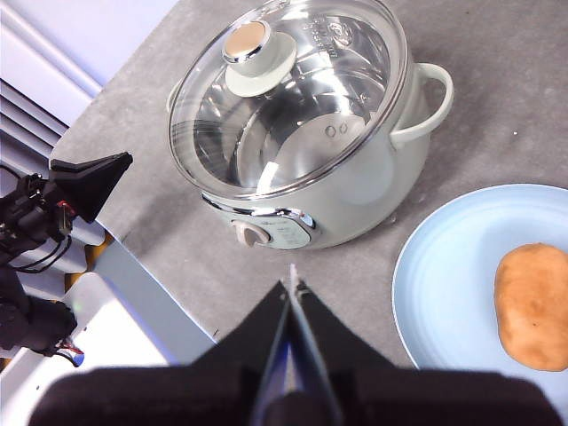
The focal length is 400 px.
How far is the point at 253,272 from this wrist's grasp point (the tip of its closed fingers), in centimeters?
33.2

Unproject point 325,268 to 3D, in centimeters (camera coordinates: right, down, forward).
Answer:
(3.6, 6.0, 42.4)

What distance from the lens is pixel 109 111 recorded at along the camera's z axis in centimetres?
74.0

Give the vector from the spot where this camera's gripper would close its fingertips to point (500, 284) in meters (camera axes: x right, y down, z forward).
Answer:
(0.159, 0.029, 0.172)

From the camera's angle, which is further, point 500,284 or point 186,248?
point 186,248

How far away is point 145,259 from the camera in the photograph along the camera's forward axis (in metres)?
0.537

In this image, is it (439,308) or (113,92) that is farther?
(113,92)

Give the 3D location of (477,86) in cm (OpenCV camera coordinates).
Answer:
(20.5, -13.7, 44.1)

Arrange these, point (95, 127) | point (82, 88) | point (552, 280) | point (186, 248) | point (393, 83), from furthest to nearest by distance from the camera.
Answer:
point (82, 88) > point (95, 127) > point (186, 248) > point (393, 83) > point (552, 280)

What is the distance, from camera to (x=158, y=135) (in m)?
0.647

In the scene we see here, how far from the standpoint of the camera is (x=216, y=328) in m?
0.449

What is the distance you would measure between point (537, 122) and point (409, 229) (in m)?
0.163

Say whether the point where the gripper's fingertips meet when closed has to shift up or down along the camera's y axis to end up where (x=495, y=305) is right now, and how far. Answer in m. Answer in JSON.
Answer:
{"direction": "down", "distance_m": 0.046}

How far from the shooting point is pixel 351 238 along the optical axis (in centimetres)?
39.3

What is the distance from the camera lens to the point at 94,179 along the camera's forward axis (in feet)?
1.511

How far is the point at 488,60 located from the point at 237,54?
0.963ft

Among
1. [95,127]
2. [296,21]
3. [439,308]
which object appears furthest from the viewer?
[95,127]

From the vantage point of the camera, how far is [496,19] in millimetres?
469

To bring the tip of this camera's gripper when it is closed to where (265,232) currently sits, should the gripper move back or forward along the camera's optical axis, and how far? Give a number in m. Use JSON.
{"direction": "forward", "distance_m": 0.234}

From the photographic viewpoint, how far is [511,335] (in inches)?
11.29

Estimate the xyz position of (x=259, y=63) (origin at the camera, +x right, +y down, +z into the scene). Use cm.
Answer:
(-2.6, -12.2, 32.9)

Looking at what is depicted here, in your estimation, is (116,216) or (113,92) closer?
(116,216)

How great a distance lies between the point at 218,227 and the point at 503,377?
1.537 ft

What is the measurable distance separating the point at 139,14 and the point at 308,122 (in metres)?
1.148

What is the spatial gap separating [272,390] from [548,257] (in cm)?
28.1

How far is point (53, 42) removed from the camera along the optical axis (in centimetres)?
125.5

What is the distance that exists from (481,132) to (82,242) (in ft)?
5.541
